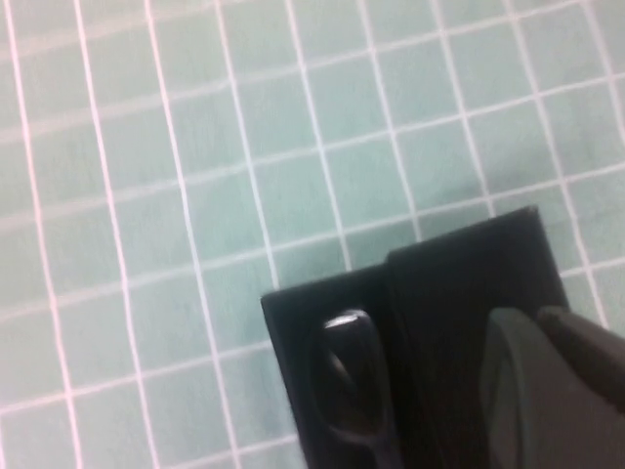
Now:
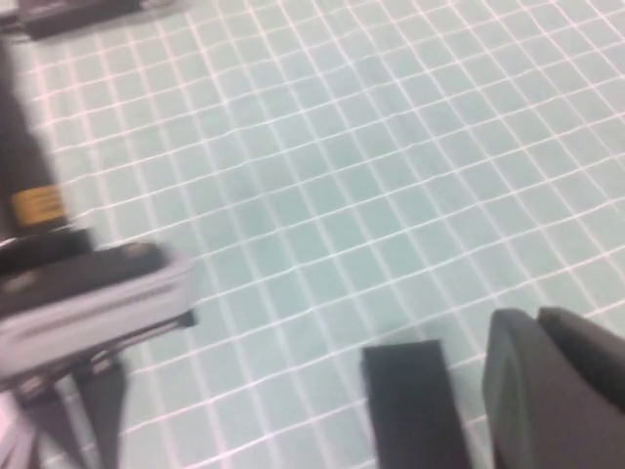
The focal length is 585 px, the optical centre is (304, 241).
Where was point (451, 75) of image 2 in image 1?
out of view
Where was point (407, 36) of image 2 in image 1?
out of view
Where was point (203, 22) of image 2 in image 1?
out of view
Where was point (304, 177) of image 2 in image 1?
out of view
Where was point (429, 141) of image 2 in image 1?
out of view
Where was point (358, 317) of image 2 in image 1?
[329, 181]
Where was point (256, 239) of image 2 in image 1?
[176, 14]
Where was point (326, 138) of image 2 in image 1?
out of view
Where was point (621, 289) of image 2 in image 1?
out of view
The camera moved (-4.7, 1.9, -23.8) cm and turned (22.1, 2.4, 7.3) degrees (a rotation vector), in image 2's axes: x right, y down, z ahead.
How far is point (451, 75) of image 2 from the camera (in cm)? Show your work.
In image 1: out of view, so can't triangulate
Depth ≈ 71.8 cm
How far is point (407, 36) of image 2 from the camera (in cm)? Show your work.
In image 1: out of view, so can't triangulate
Depth ≈ 75.7 cm
